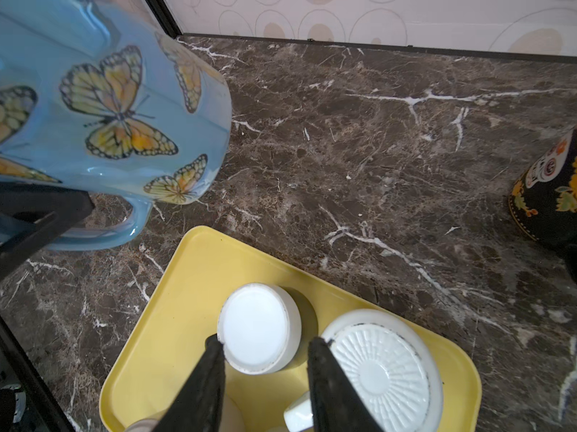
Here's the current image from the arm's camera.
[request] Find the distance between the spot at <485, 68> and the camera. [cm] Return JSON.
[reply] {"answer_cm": 37.7}
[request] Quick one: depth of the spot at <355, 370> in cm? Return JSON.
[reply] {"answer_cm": 19.4}
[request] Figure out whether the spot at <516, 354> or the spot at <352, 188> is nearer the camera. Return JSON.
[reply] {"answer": "spot at <516, 354>"}
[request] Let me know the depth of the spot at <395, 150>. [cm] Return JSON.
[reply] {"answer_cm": 35.9}
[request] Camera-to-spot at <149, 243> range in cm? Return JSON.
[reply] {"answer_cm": 39.2}
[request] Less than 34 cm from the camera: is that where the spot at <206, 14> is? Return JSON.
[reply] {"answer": false}
